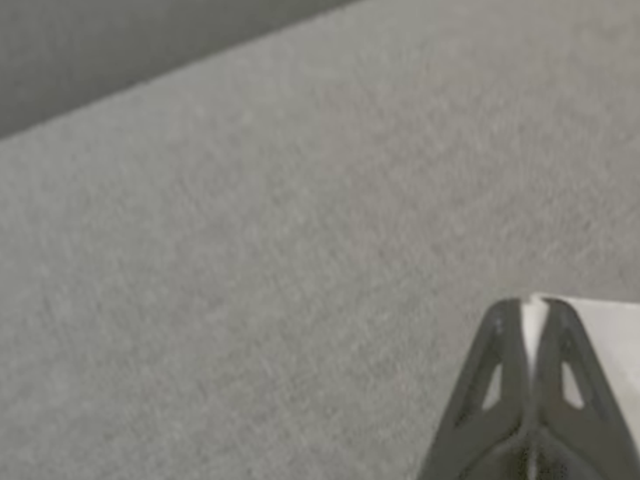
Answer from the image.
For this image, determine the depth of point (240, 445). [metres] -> ~0.153m
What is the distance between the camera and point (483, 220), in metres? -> ~0.168m
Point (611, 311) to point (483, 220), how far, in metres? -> ~0.040m
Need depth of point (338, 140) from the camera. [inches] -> ~7.6in
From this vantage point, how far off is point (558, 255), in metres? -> ~0.159m
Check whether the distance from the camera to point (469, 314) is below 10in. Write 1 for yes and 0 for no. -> 1
